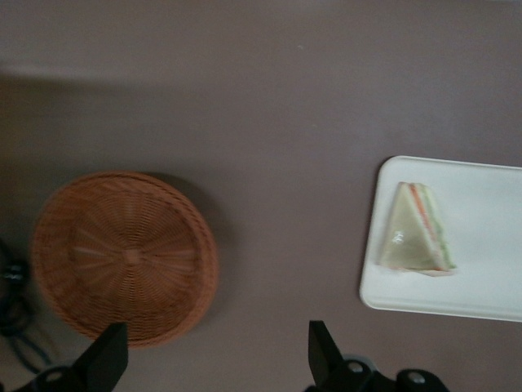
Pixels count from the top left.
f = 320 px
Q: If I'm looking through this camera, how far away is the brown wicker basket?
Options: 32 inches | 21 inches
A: 21 inches
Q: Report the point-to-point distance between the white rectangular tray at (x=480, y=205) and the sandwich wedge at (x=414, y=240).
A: 5 inches.
